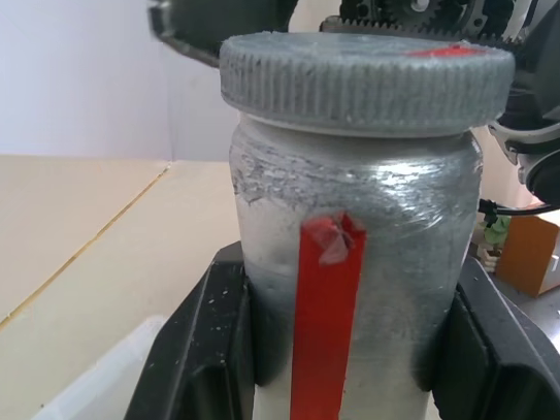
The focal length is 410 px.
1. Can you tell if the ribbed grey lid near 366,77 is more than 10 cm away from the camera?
no
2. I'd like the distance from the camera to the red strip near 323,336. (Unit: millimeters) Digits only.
63
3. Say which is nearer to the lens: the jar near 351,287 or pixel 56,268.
jar near 351,287
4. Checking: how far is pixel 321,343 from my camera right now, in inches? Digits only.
2.5
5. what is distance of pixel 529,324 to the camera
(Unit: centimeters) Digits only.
6.3
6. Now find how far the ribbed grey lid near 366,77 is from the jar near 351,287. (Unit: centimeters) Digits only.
2.9
